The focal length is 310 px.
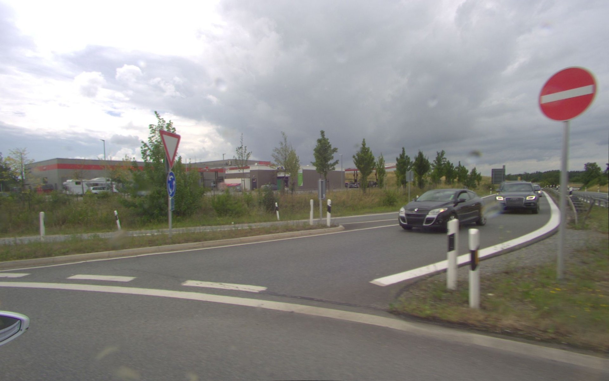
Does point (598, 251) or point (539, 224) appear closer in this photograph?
point (598, 251)

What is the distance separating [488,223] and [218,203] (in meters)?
15.4

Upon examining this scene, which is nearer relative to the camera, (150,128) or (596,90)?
(596,90)

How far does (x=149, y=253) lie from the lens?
25.2ft

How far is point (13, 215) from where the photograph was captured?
19583 mm

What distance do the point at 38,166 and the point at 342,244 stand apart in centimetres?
2612

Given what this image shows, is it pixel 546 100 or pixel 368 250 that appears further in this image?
pixel 368 250

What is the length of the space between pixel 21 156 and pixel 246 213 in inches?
681

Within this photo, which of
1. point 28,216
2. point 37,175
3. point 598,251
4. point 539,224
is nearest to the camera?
point 598,251

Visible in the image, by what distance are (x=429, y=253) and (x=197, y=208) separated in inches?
646

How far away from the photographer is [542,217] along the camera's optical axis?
14.5 metres

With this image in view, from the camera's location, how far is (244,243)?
9.09 meters

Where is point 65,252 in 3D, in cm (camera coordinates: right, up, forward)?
(-585, -132, 760)

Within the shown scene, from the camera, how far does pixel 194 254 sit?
25.1 feet

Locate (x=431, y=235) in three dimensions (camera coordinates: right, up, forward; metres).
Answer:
(3.96, -1.18, 9.72)

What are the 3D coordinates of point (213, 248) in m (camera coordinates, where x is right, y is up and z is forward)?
(-2.42, -1.34, 8.24)

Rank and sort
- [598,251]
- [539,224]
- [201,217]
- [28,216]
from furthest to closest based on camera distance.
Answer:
[28,216], [201,217], [539,224], [598,251]

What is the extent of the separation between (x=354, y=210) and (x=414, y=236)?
15856mm

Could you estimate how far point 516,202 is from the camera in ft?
52.1

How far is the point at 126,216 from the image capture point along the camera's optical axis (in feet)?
65.5

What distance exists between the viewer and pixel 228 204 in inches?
798

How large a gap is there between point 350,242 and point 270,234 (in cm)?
267

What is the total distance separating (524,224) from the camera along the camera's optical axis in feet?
39.9
